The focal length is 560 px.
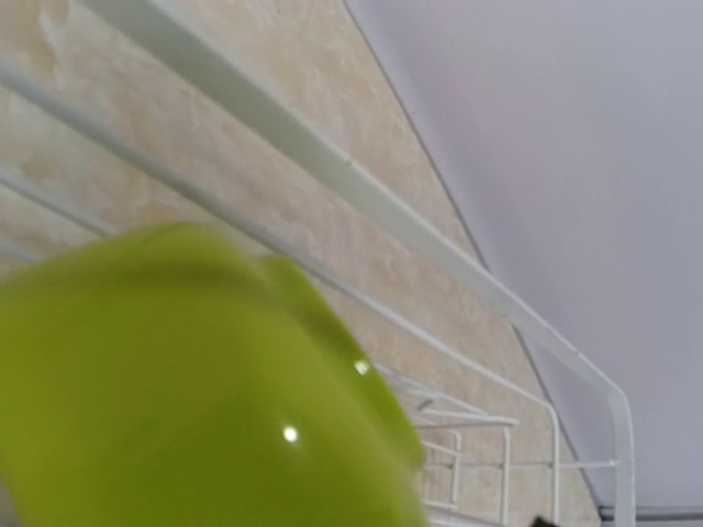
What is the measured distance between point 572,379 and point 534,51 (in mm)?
327

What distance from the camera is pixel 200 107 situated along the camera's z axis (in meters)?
0.238

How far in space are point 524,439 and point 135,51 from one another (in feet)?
1.317

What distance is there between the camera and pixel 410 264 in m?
0.350

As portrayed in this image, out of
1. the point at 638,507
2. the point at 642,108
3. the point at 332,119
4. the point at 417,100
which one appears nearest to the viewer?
the point at 332,119

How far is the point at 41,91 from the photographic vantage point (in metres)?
0.177

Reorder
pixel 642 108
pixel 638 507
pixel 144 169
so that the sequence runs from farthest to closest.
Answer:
pixel 638 507, pixel 642 108, pixel 144 169

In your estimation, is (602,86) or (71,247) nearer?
(71,247)

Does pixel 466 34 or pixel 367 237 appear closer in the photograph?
pixel 367 237

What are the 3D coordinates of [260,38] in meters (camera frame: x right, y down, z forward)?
(-0.044, -0.117, 0.278)

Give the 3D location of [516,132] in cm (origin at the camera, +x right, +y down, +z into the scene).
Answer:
(12.6, -9.7, 40.0)

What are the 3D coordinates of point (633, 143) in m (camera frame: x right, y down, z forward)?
(0.203, -0.085, 0.366)

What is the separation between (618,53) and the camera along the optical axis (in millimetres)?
334

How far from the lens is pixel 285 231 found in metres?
0.265

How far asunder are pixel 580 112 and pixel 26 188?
13.65 inches

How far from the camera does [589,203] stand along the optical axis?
0.410 m

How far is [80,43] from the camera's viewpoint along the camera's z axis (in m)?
0.194

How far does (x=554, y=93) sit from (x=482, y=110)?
0.054 m

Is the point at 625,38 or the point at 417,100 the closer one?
the point at 625,38

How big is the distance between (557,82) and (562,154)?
0.056 m

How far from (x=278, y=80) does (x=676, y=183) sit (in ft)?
0.953

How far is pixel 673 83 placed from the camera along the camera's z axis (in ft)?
1.081

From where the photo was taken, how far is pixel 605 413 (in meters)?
0.540
